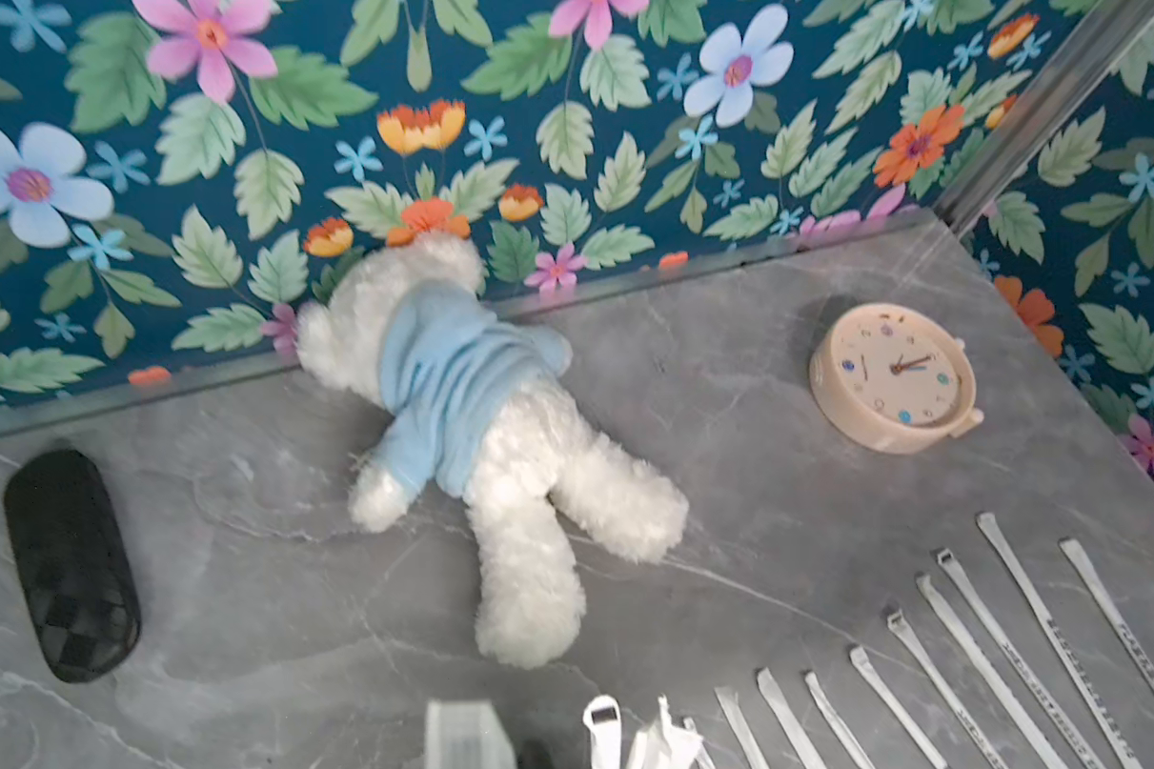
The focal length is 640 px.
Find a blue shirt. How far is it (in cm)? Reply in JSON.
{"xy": [457, 362], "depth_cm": 43.4}
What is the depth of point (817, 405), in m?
0.57
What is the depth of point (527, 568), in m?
0.42
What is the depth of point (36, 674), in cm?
42.6
